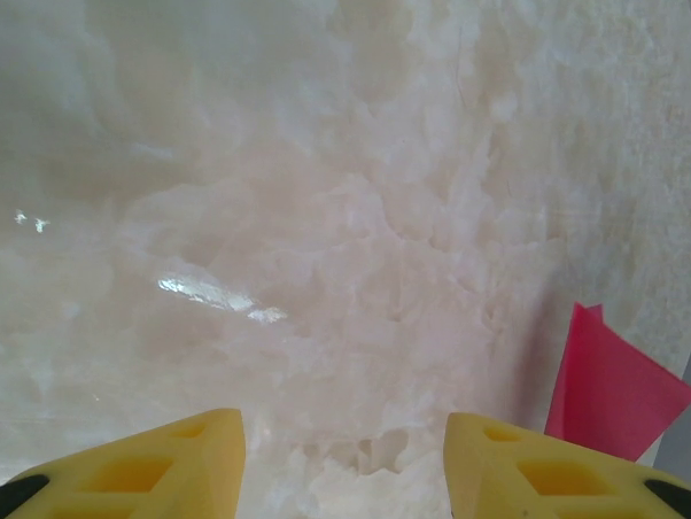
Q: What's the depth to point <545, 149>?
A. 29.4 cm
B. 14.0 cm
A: A
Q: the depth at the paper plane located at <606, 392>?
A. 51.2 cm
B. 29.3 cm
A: B
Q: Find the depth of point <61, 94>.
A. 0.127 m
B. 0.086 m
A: A
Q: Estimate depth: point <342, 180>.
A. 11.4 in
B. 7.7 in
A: B
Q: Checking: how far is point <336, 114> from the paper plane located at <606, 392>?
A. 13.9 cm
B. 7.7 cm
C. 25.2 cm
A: C
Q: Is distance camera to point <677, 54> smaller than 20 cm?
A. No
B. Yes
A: A
